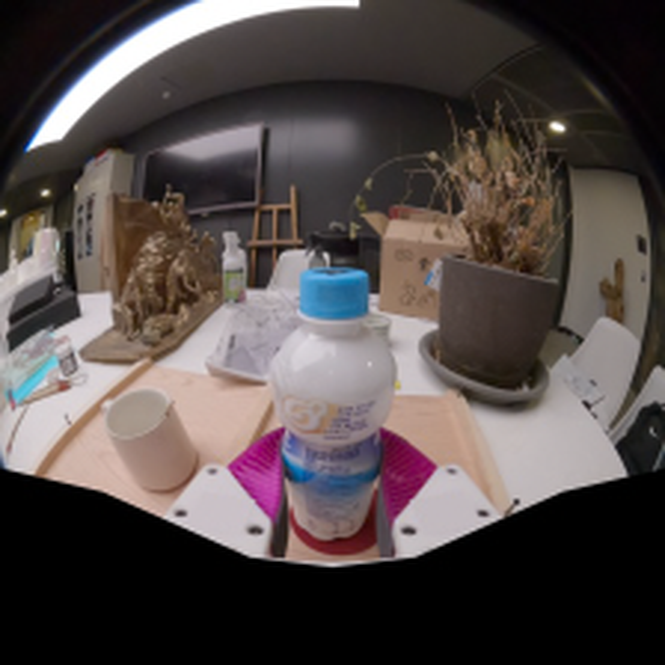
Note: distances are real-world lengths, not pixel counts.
direct distance pixel (372, 408)–pixel (455, 322): 32.7 centimetres
pixel (280, 292) depth value: 86.9 centimetres
pixel (420, 328) camera depth: 63.9 centimetres
depth at pixel (455, 322): 37.1 centimetres
pixel (372, 408)-pixel (289, 194) closer to camera: Pixel (372, 408)
